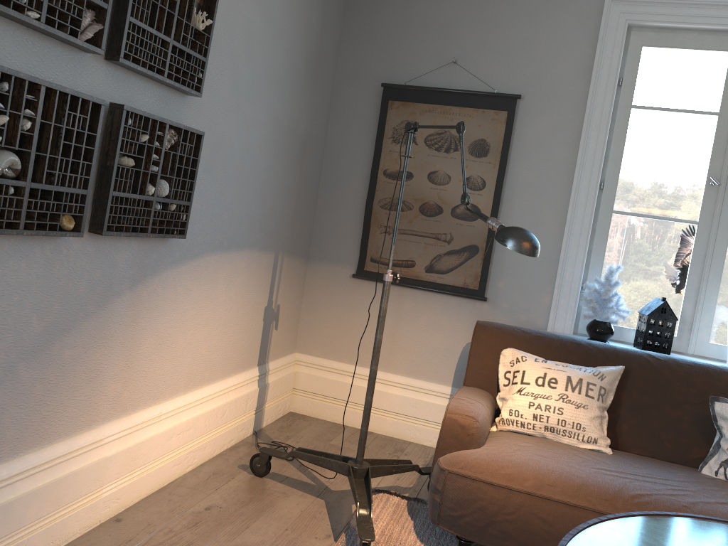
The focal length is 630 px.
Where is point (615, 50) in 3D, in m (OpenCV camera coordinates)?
(1.31, -1.14, 3.28)

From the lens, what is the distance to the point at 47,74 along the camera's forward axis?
175 centimetres

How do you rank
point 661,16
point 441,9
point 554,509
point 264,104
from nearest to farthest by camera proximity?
1. point 554,509
2. point 264,104
3. point 661,16
4. point 441,9

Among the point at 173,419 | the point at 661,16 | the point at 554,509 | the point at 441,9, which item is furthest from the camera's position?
the point at 441,9

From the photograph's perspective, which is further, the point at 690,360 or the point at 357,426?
the point at 357,426

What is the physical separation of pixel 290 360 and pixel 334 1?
208cm

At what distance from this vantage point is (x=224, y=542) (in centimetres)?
224

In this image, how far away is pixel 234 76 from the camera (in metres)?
2.67

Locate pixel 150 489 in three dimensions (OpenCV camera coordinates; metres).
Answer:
(-0.85, 0.88, 2.51)

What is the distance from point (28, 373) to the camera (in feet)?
6.12

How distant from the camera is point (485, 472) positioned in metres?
2.26

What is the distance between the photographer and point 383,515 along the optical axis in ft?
8.39

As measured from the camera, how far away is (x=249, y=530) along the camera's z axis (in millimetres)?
2360

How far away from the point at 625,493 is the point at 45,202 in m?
2.05

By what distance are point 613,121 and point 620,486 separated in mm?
1985

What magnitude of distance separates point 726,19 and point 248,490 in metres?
3.19

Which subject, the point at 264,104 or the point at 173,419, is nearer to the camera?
the point at 173,419

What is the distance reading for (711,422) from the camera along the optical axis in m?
2.62

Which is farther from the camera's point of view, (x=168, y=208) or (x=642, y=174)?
(x=642, y=174)

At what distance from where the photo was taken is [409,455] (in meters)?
3.40

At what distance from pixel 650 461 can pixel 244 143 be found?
7.17 ft

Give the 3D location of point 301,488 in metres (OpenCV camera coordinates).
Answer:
(-0.27, 0.97, 2.78)

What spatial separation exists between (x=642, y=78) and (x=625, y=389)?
165 centimetres
